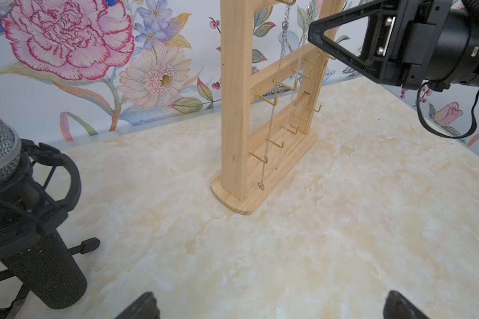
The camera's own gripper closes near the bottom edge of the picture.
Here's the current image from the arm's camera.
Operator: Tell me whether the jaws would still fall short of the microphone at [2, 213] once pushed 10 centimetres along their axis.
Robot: no
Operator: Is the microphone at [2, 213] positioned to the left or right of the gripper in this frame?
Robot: left
